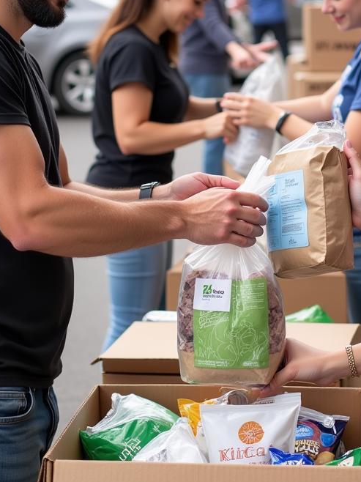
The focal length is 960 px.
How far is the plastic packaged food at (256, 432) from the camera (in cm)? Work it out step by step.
Edge pixels: (201, 428), (298, 415)
Actual size ≈ 20.2 cm
Apparent size = √((298 − 201)² + (428 − 415)²) = 98 px
Depth = focal length × actual size / apparent size = 960 × 20.2 / 98 = 197.9 cm
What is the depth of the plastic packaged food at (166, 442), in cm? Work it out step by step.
Edge pixels: (132, 461), (207, 461)
Actual size ≈ 15.5 cm
Apparent size = 207 − 132 = 75 px
Depth = focal length × actual size / apparent size = 960 × 15.5 / 75 = 198.4 cm
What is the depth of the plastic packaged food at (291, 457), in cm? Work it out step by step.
Edge pixels: (269, 458), (313, 460)
Actual size ≈ 8.9 cm
Apparent size = √((313 − 269)² + (460 − 458)²) = 44 px
Depth = focal length × actual size / apparent size = 960 × 8.9 / 44 = 194.2 cm
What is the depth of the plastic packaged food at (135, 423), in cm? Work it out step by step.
Edge pixels: (83, 429), (169, 429)
Actual size ≈ 19.0 cm
Apparent size = 169 − 83 = 86 px
Depth = focal length × actual size / apparent size = 960 × 19.0 / 86 = 212.1 cm
